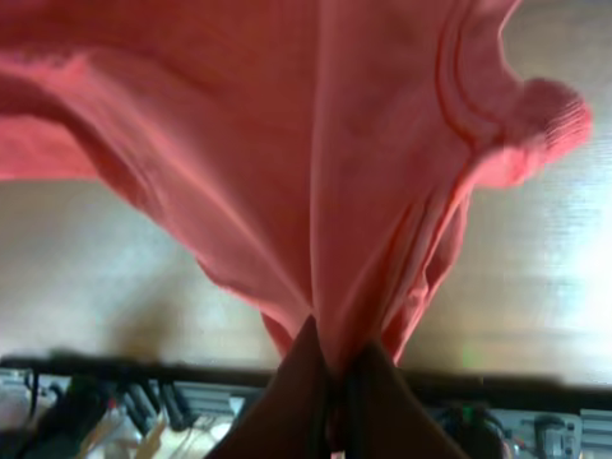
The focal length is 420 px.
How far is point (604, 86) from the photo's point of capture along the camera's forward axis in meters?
0.246

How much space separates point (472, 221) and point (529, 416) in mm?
218

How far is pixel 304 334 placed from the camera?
8.5cm

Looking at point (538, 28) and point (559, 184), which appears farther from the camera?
point (559, 184)

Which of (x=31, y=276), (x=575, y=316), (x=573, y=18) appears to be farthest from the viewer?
(x=31, y=276)

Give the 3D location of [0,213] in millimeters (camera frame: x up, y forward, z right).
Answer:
(19, 502, -352)

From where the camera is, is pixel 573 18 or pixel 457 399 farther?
pixel 457 399

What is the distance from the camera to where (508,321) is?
0.352 metres

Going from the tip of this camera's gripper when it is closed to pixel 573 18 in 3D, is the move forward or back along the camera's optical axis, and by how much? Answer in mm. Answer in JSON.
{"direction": "forward", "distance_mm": 141}

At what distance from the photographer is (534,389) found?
1.233 ft

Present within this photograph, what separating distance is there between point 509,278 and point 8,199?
0.529 metres

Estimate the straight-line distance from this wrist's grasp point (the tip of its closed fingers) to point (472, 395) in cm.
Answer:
36.1

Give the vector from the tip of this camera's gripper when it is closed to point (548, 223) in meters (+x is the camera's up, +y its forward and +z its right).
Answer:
(0.039, 0.205, 0.177)

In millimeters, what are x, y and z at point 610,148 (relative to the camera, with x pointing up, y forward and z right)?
(54, 261, 204)

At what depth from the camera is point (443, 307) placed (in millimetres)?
368

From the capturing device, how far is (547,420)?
14.99 inches

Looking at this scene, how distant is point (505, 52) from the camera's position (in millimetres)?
257

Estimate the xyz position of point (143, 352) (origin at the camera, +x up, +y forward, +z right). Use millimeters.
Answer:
(-159, 552, -209)

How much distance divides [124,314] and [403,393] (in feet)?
1.711

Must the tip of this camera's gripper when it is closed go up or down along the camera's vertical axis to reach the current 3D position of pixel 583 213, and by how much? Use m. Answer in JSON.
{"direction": "up", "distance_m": 0.046}

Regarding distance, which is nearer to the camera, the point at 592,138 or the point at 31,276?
the point at 592,138

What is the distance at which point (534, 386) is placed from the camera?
37.5cm

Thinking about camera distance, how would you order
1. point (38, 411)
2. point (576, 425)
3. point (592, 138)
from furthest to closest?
1. point (38, 411)
2. point (576, 425)
3. point (592, 138)

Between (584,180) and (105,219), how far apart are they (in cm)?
44.4

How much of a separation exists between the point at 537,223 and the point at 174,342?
426 mm

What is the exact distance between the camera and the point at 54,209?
46.9cm

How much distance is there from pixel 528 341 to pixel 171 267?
361mm
